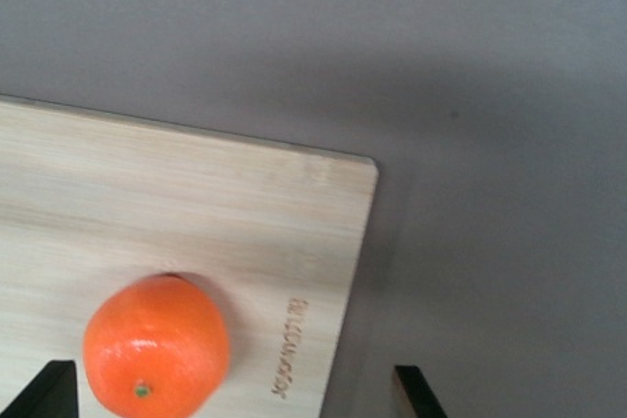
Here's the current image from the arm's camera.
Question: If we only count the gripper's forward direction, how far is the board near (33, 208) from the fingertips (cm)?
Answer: That'd be 13.0 cm.

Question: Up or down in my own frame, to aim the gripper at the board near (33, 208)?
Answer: You'd move up.

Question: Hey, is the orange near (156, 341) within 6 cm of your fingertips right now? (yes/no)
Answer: no

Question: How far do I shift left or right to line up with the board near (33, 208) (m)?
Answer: Probably 0.118 m left.

